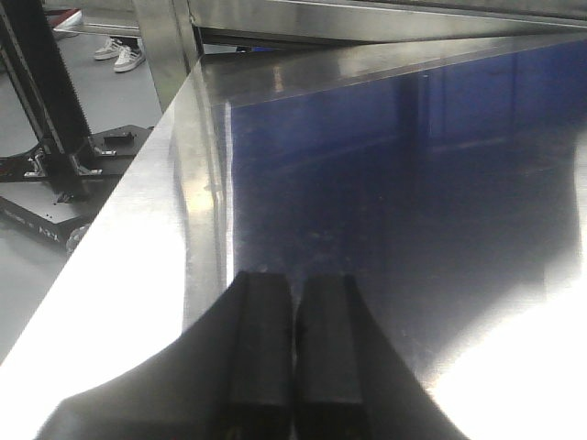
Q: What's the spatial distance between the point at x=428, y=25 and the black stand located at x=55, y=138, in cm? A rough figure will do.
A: approx. 134 centimetres
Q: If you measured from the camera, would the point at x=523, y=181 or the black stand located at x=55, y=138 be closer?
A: the point at x=523, y=181
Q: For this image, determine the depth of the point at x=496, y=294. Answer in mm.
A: approx. 234 millimetres
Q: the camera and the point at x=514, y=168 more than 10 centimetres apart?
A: yes
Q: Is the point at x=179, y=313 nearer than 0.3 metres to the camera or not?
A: yes
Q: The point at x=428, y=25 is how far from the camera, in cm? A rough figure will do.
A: approx. 58 centimetres
